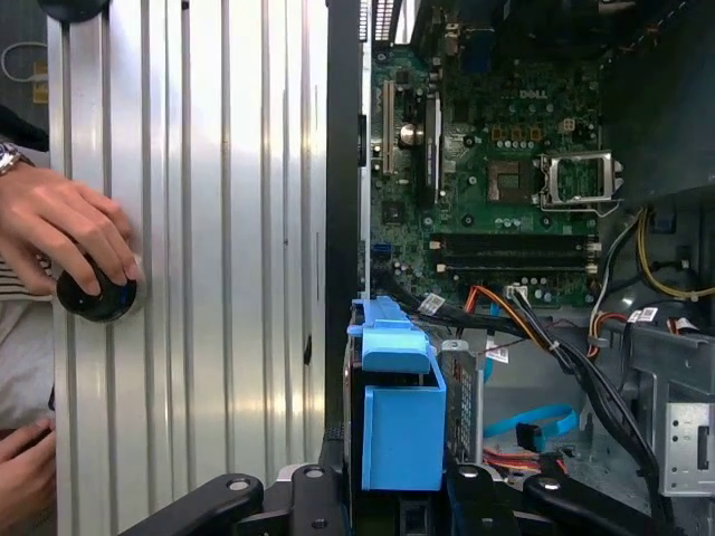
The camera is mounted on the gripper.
How far does the camera sit from pixel (134, 414)? Roughly is fine.
The camera is 444 mm from pixel (134, 414).
depth check: pixel (289, 328) vs pixel (659, 104), which is farther
Pixel (289, 328) sits farther back.
Camera-to-pixel (396, 72) range? Roughly is fine.
Roughly 419 mm from the viewpoint.
Estimate the distance from the camera to pixel (253, 345). Roughly is fine.
I'd say 444 mm.
